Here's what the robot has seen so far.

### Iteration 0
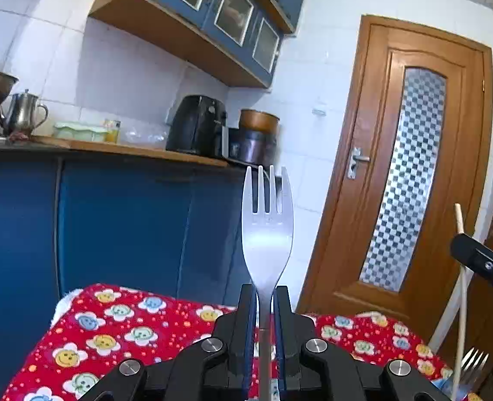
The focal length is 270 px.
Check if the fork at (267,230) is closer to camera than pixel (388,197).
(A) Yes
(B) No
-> (A) Yes
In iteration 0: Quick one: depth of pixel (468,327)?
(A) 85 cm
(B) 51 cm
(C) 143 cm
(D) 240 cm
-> (A) 85 cm

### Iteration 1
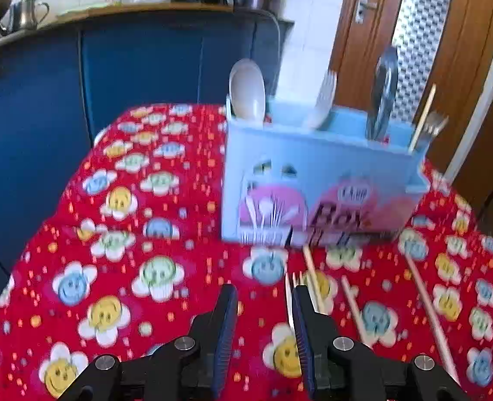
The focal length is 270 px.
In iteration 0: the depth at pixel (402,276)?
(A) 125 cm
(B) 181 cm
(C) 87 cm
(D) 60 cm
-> (A) 125 cm
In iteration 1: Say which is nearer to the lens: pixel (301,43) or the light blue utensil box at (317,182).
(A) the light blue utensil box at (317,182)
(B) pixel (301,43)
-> (A) the light blue utensil box at (317,182)

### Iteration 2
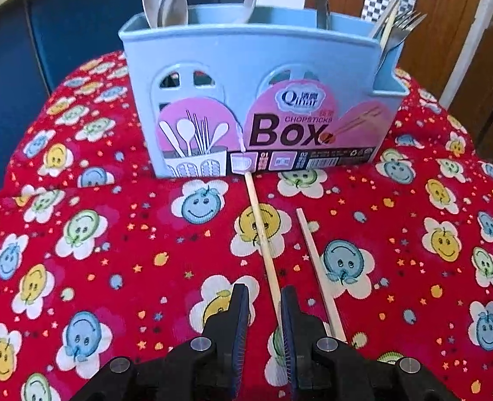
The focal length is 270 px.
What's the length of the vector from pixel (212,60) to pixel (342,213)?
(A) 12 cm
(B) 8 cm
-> (A) 12 cm
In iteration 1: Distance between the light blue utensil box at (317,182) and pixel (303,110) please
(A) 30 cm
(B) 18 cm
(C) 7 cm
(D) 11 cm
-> (C) 7 cm
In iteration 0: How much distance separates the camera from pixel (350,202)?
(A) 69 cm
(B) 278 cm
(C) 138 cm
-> (C) 138 cm
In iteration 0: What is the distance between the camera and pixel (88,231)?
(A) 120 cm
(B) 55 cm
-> (B) 55 cm
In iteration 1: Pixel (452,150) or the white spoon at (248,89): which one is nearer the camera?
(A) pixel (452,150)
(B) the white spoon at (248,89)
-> (B) the white spoon at (248,89)
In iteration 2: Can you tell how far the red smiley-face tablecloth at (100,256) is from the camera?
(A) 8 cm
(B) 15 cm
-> (B) 15 cm
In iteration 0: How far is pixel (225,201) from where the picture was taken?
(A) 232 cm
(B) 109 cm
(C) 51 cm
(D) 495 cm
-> (B) 109 cm
